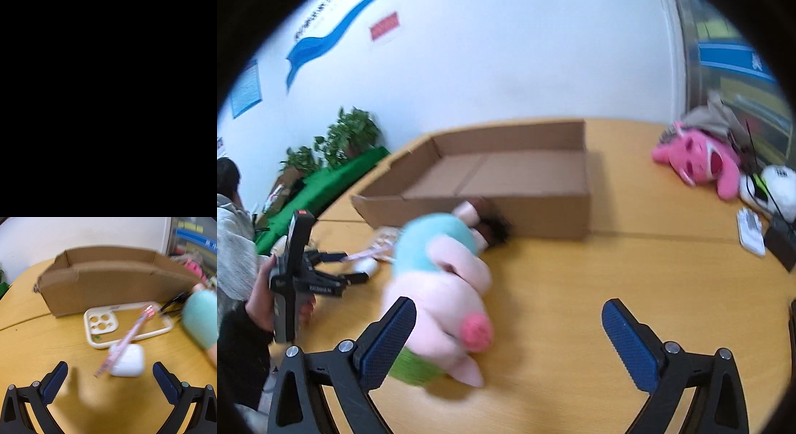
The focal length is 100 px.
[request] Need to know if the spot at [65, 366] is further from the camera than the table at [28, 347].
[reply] no
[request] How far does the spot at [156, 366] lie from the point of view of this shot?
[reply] ~3.6 inches
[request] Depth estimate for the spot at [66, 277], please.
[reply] ~4.6 inches
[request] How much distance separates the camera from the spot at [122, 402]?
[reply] ~3.5 inches
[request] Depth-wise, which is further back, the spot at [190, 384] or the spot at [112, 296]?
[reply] the spot at [112, 296]
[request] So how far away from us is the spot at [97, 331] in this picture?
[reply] ~6.0 inches
